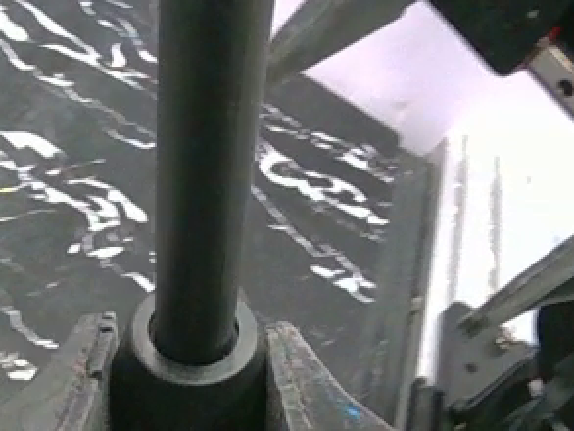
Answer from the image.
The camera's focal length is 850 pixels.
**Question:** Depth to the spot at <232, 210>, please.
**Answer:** 0.101 meters

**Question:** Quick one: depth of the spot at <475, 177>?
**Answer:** 0.628 meters

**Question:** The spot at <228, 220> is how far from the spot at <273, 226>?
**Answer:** 0.361 meters

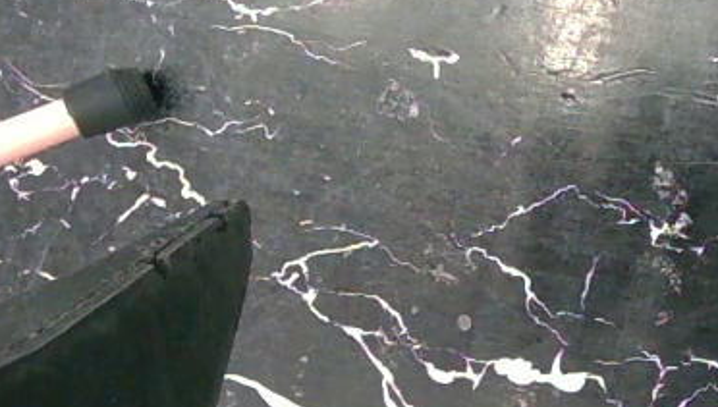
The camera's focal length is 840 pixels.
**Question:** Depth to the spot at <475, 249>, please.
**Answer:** 0.264 meters

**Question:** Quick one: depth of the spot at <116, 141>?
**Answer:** 0.316 meters

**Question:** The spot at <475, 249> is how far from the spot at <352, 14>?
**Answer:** 0.085 meters

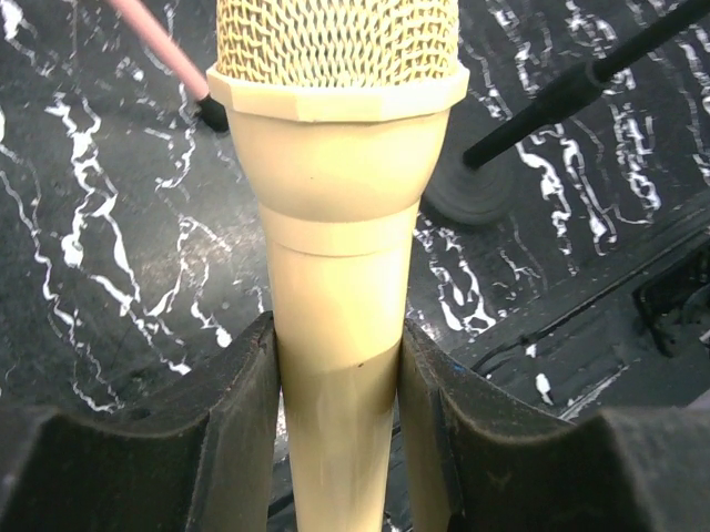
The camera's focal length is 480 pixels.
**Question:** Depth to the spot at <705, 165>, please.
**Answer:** 0.507 meters

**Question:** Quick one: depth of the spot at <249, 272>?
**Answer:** 0.335 meters

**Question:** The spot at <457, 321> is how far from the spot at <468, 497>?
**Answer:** 0.327 meters

